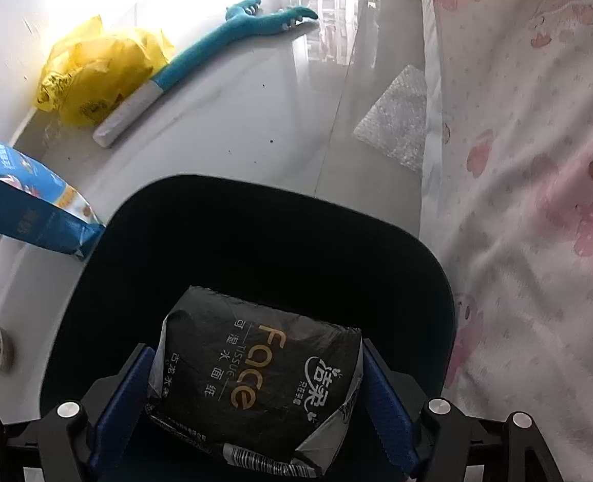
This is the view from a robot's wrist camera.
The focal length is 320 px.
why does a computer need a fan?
It moves hot air away so the parts don't overheat.
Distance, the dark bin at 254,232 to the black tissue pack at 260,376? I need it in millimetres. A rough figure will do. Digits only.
111
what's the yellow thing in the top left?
crumpled yellow plastic bag
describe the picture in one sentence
A gripper holds a black pack of face tissues over a dark bin on a shiny floor, with a few items lying around and pink-patterned fabric on the right.
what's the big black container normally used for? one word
trash
